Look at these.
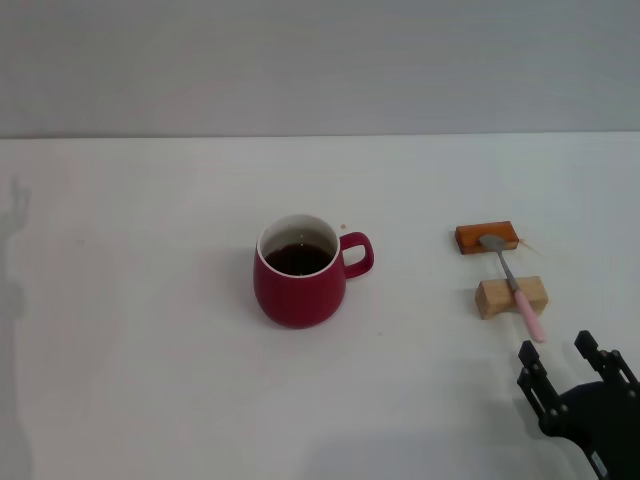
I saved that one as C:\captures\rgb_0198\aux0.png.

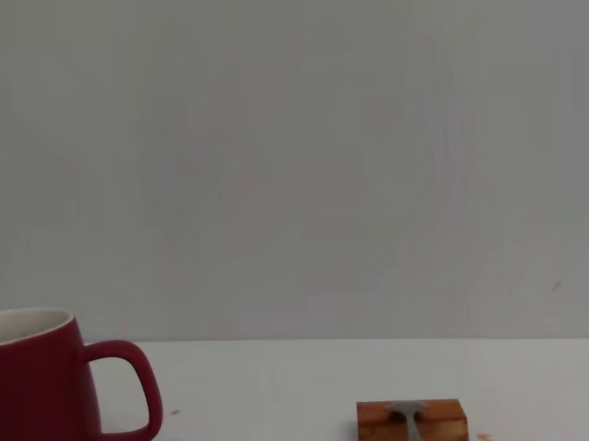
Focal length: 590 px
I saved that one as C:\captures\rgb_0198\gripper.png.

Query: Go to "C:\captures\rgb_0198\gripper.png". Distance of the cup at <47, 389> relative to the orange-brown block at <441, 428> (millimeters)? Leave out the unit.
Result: 209
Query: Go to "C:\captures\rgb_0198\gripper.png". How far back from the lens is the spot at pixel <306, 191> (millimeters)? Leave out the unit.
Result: 517
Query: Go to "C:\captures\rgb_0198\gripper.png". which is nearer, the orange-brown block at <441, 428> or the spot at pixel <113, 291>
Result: orange-brown block at <441, 428>
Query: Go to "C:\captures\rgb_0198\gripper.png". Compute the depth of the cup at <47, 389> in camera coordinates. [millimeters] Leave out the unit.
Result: 294
